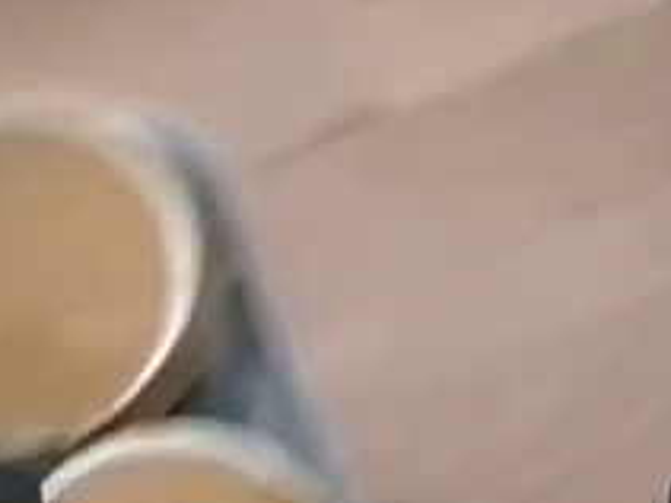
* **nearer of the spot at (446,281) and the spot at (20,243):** The spot at (20,243).
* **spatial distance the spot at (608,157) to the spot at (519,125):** 0.025 m.
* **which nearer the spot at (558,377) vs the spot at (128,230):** The spot at (128,230).
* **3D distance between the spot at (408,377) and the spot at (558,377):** 0.039 m.
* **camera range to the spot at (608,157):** 0.288 m.
